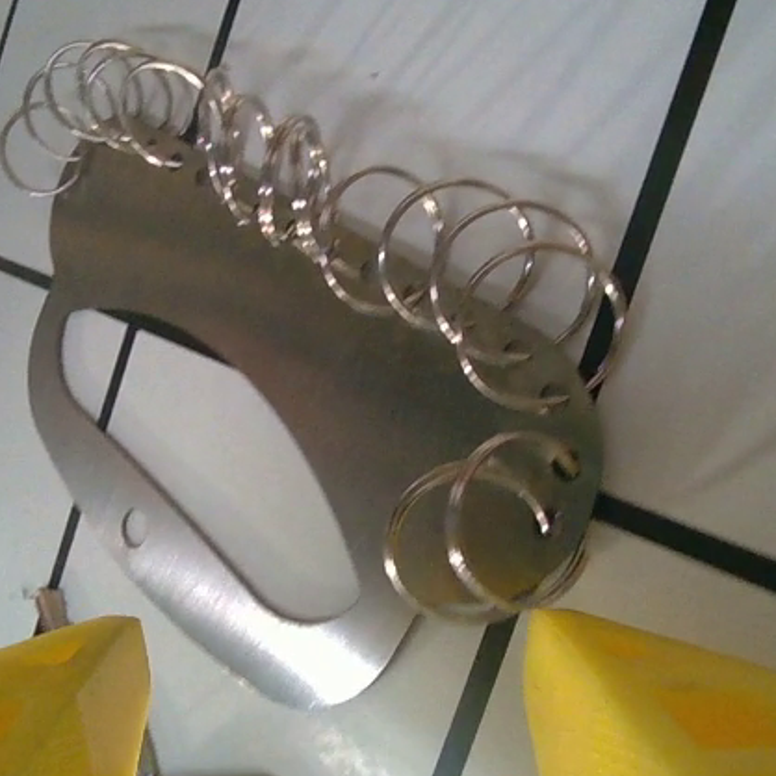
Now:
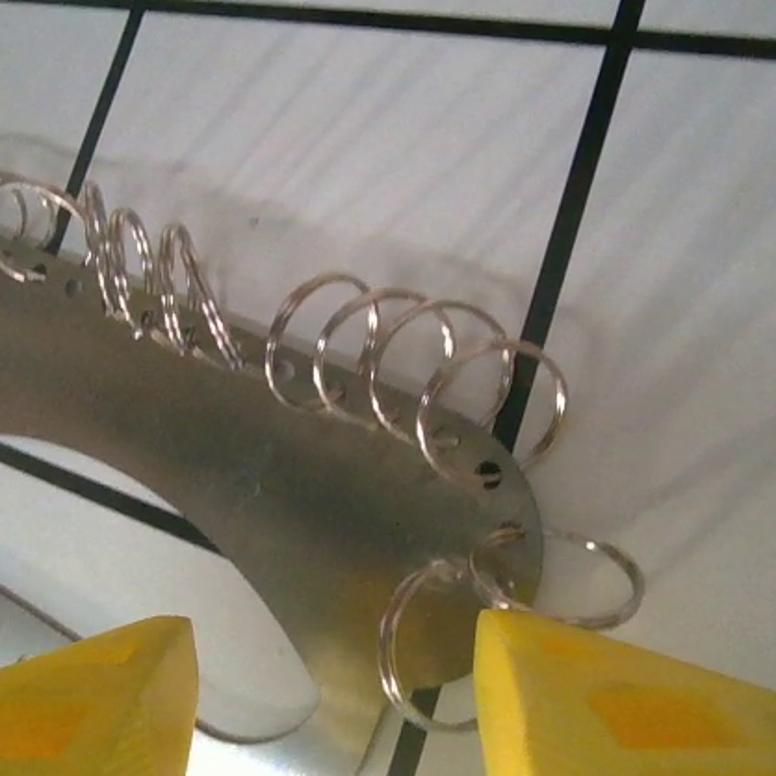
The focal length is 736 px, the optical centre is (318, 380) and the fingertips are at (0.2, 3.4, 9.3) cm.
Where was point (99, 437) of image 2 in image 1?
[210, 322]
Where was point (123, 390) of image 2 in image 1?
[233, 279]
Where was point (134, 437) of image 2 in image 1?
[238, 324]
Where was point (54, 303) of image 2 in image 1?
[185, 191]
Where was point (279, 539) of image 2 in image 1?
[345, 434]
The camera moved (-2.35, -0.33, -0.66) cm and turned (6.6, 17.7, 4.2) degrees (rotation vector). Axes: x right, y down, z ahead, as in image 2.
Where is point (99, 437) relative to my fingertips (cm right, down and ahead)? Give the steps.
Match in image 1: (210, 322)
Lens distortion: small
Corrected for the turn = (210, 322) rotated by (-6.6, -17.7, -4.2) degrees = (-43, 424)
Parallax in x = -43 - 99 = -142 px
Pixels from centre = -43 - 318 = -361 px
Depth = (focal length * move right - pixels from centre * move ahead) / parallax = (736 * (-2.35) - (-361) * (-0.66)) / (-142) = (-1729.6 - 238.26) / (-142) = -1967.86 / (-142) = 13.9 cm
Right of the camera = (x - centre x) * depth / focal length = (99 - 318) * 13.9 / 736 = -4.1 cm
Down from the camera = (y - centre y) * depth / focal length = (437 - 380) * 13.9 / 736 = 1.1 cm
Offset = (right, down, depth) - fingertips = (-4.1, 1.1, 13.9) - (0.2, 3.4, 9.3) = (-4.3, -2.3, 4.6) cm
Between the fingers? no
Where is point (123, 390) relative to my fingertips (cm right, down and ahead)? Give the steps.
Match in image 1: (233, 279)
Lens distortion: small
Corrected for the turn = (233, 279) rotated by (-6.6, -17.7, -4.2) degrees = (-17, 376)
Parallax in x = -17 - 123 = -140 px
Pixels from centre = -17 - 318 = -335 px
Depth = (focal length * move right - pixels from centre * move ahead) / parallax = (736 * (-2.35) - (-335) * (-0.66)) / (-140) = (-1729.6 - 221.1) / (-140) = -1950.7 / (-140) = 13.9 cm
Right of the camera = (x - centre x) * depth / focal length = (123 - 318) * 13.9 / 736 = -3.7 cm
Down from the camera = (y - centre y) * depth / focal length = (390 - 380) * 13.9 / 736 = 0.2 cm
Offset = (right, down, depth) - fingertips = (-3.7, 0.2, 13.9) - (0.2, 3.4, 9.3) = (-3.9, -3.2, 4.6) cm
Between the fingers? no
